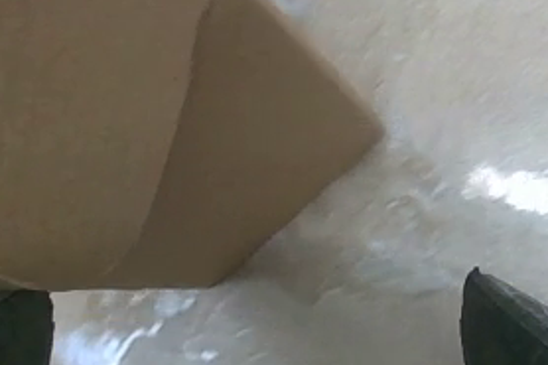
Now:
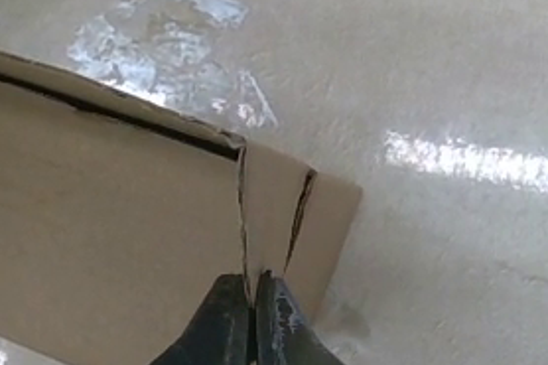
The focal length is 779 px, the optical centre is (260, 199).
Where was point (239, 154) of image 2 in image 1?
moved
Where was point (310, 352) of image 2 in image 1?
on the gripper
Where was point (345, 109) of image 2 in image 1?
out of view
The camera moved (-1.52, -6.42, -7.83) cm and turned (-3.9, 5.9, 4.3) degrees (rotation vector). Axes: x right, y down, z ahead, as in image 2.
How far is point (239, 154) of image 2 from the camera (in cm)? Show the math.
Same point in image 1: it moved, so can't triangulate
Depth ≈ 16.6 cm
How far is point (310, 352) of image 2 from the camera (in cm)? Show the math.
Same point in image 1: it moves with the camera, so can't triangulate
Depth ≈ 10.3 cm
